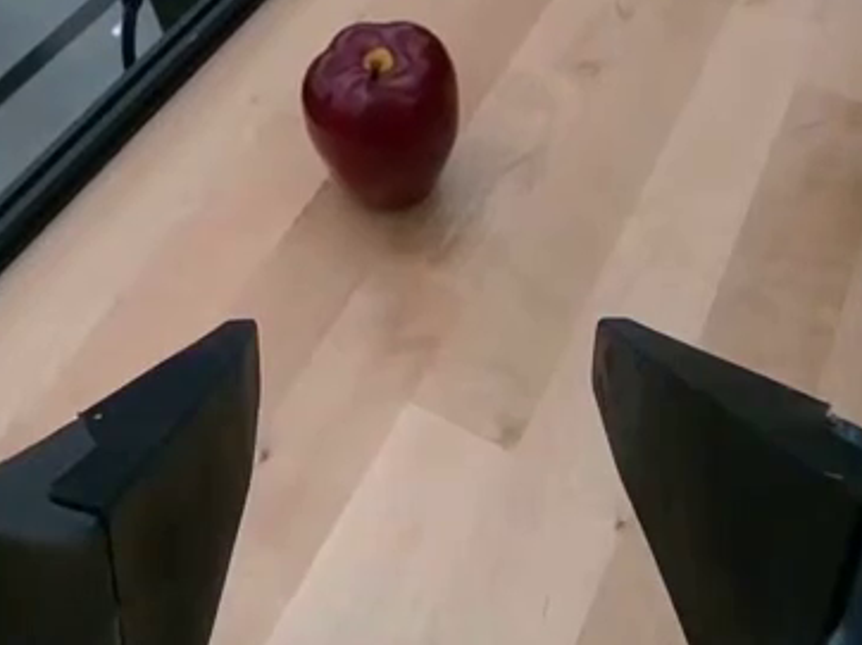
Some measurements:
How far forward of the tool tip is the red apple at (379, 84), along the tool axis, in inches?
about 8.9 in
